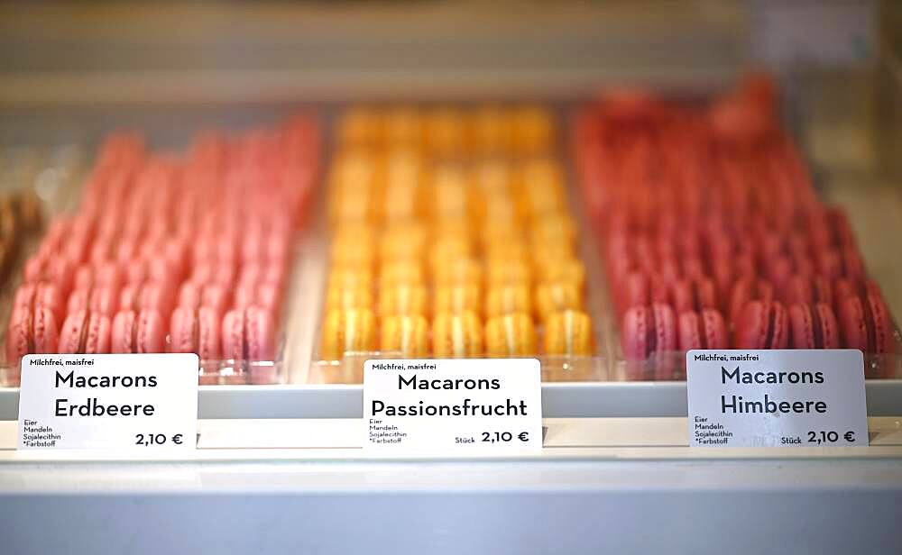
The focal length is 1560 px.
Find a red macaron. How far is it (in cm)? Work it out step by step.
Location: (648, 331)
Opposite edges: (623, 350), (673, 313)
Size in the image = √((673 - 623)² + (350 - 313)²) = 62 px
Physical size ≈ 3.2 cm
Depth = focal length · physical size / size in the image = 1560 · 3.2 / 62 = 80.5 cm
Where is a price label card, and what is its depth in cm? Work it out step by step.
Location: (776, 397)
Opposite edges: (689, 397), (864, 399)
Size in the image = √((864 - 689)² + (399 - 397)²) = 175 px
Physical size ≈ 8.5 cm
Depth = focal length · physical size / size in the image = 1560 · 8.5 / 175 = 75.8 cm
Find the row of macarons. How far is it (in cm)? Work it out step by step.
Location: (454, 335)
Opposite edges: (321, 335), (592, 335)
Size in the image = 592 - 321 = 271 px
Physical size ≈ 14.2 cm
Depth = focal length · physical size / size in the image = 1560 · 14.2 / 271 = 81.7 cm
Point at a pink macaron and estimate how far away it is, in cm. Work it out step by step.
Location: (31, 332)
Opposite edges: (6, 360), (51, 311)
Size in the image = √((51 - 6)² + (360 - 311)²) = 67 px
Physical size ≈ 3.5 cm
Depth = focal length · physical size / size in the image = 1560 · 3.5 / 67 = 81.5 cm
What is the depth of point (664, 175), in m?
1.001
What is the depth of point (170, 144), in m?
1.097
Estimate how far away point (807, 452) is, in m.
0.756
